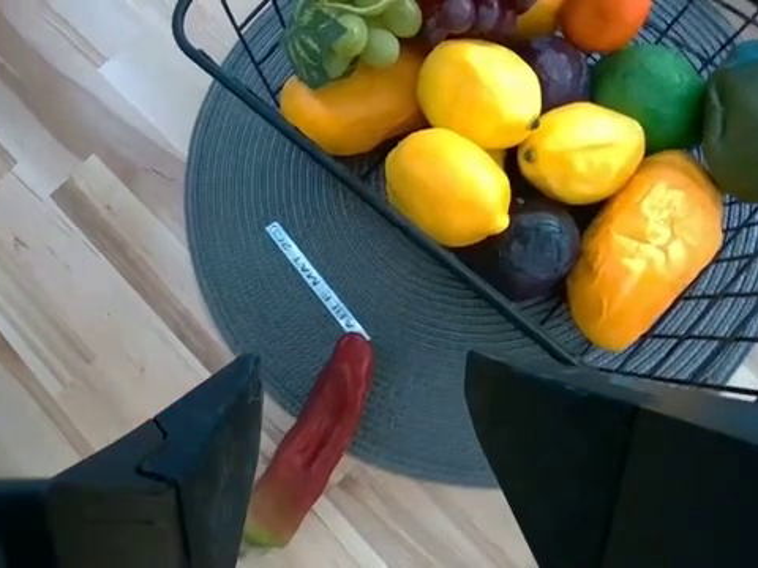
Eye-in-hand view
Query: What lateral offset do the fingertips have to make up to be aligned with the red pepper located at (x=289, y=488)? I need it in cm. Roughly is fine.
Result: 3cm to the left
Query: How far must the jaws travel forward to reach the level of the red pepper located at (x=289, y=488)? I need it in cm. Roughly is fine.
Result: around 13cm
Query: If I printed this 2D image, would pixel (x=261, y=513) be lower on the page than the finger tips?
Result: yes
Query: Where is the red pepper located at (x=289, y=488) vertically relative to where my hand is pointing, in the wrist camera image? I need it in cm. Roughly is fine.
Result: 15cm down
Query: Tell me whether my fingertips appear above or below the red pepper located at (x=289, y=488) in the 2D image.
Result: above
